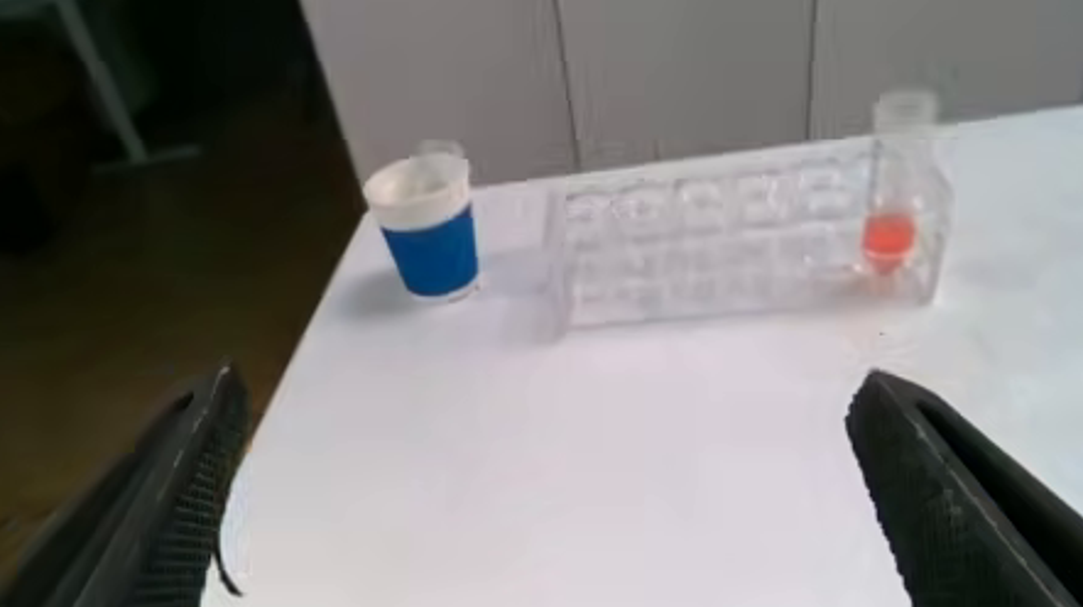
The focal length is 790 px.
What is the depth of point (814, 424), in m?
0.433
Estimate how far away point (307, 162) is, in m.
2.888
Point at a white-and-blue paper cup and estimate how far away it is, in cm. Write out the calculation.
Location: (420, 189)
Endpoints: (407, 160), (466, 291)
Size in pixels = sqrt((466 - 407)^2 + (291 - 160)^2) = 144 px
Real size: about 10.7 cm
Depth = focal length * real size / size in pixels = 790 * 10.7 / 144 = 58.7 cm
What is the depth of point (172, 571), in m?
0.094
